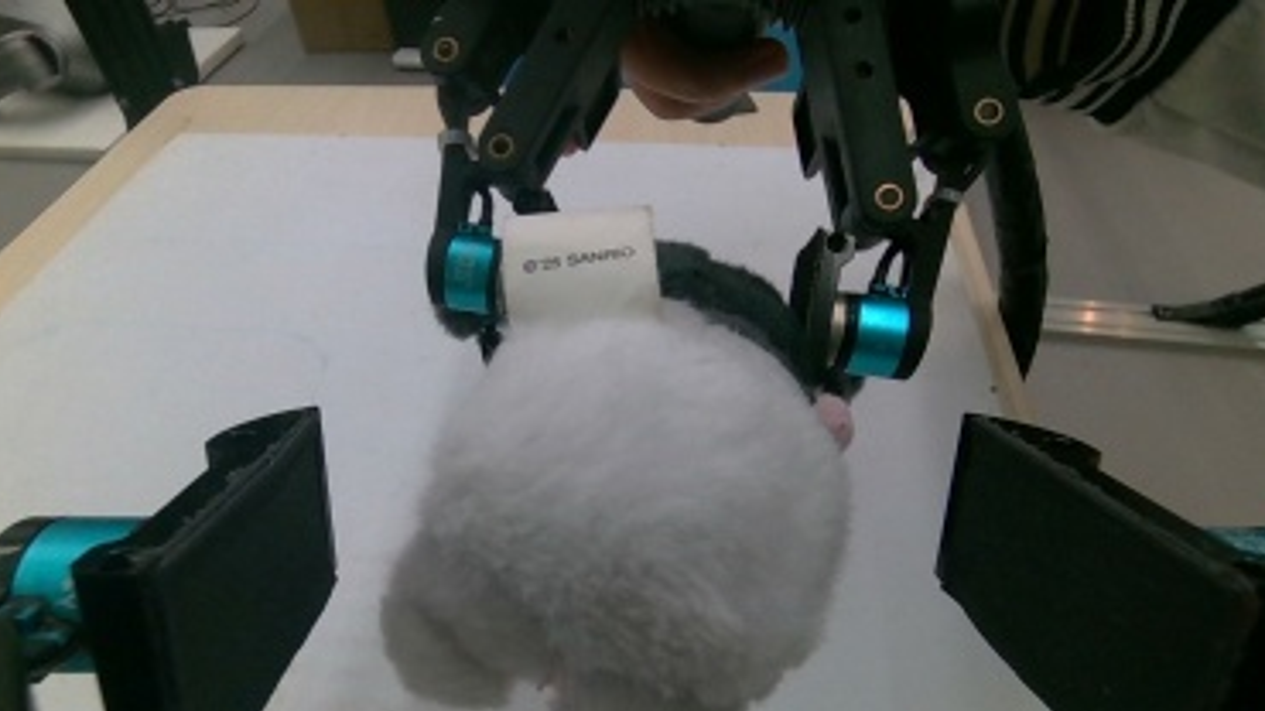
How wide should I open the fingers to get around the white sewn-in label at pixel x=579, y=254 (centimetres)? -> 1.8 cm
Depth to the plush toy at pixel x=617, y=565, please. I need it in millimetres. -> 72 mm
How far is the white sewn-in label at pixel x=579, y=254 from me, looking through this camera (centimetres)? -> 8.5 cm
